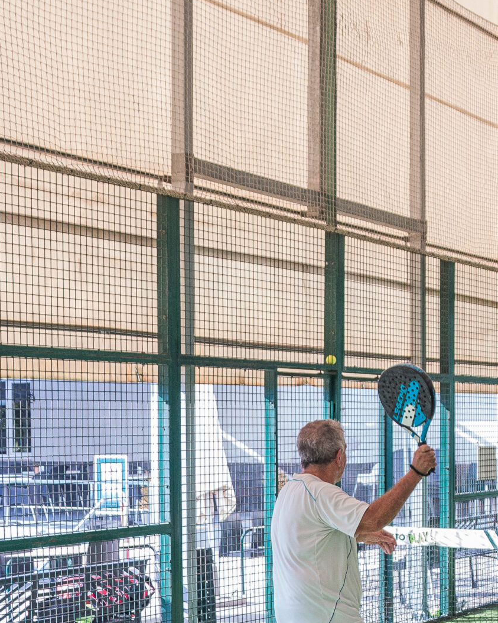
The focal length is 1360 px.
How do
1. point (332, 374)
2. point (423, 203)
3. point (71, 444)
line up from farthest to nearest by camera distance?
point (423, 203) → point (332, 374) → point (71, 444)

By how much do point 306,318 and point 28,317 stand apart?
2730 millimetres

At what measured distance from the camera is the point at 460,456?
11337mm

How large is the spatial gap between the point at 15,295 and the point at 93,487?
1.21 m

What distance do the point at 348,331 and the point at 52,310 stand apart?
123 inches

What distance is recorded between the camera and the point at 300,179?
391 inches

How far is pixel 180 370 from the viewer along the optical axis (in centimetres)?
829

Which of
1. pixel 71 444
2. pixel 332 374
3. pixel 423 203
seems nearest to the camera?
pixel 71 444

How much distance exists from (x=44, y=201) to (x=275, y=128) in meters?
2.66

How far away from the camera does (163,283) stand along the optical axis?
8.23 meters

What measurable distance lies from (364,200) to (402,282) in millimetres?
741

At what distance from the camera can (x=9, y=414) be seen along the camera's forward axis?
719cm

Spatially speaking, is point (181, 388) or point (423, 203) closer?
point (181, 388)

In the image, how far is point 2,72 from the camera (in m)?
7.54

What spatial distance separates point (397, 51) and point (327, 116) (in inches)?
58.6

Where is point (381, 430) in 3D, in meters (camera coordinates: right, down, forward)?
(1.02, 0.91, 10.43)

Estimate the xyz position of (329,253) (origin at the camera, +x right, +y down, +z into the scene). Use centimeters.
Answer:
(59, -42, 989)

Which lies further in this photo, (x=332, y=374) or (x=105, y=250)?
(x=332, y=374)

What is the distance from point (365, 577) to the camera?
393 inches

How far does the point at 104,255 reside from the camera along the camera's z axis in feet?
25.9

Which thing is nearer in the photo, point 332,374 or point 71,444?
point 71,444

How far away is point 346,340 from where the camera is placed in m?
10.0

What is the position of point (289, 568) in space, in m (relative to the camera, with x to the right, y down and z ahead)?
(0.16, 1.04, 5.46)
